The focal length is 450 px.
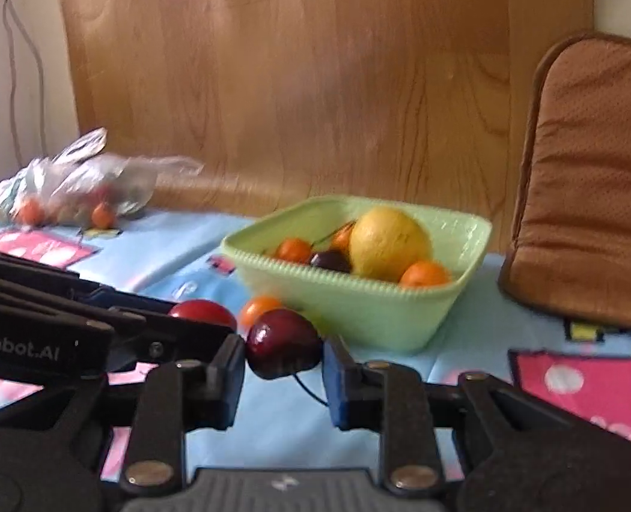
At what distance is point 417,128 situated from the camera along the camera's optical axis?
0.454 meters

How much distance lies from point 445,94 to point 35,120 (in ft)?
2.366

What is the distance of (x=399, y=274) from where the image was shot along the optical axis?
0.315m

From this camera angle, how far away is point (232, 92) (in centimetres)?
52.5

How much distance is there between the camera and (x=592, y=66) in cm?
33.3

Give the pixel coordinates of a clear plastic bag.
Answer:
(82,189)

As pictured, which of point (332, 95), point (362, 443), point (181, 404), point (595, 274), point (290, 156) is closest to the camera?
point (181, 404)

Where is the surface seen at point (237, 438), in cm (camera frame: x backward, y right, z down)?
(-20.8, -3.8, 9.1)

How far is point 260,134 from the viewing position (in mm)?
535

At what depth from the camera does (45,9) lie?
60.0cm

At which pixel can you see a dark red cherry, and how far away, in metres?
(283, 344), 0.139 metres

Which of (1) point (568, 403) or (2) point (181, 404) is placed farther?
(1) point (568, 403)

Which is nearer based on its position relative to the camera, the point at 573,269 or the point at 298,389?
the point at 298,389

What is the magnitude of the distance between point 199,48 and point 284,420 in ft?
1.573

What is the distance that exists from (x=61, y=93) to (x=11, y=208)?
288 mm

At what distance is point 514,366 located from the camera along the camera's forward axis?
0.251 metres

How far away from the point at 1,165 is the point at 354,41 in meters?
0.681

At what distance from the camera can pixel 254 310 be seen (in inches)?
11.09

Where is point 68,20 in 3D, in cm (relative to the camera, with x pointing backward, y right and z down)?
(-58.3, -40.3, -39.0)
